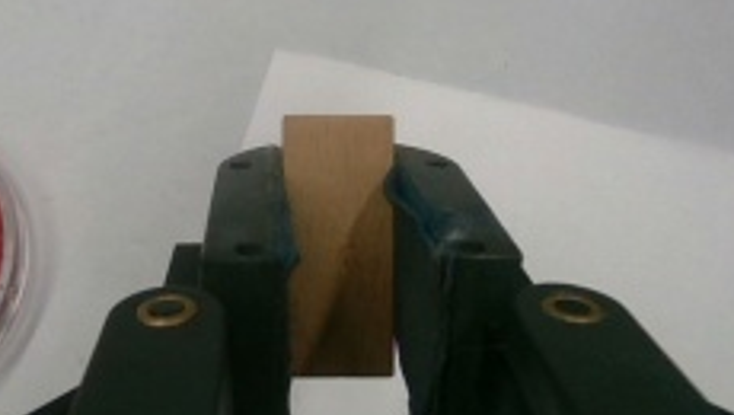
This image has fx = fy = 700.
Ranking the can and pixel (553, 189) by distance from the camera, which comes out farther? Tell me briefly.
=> I can't spot any can.
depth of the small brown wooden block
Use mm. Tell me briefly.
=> The camera is 102 millimeters from the small brown wooden block.
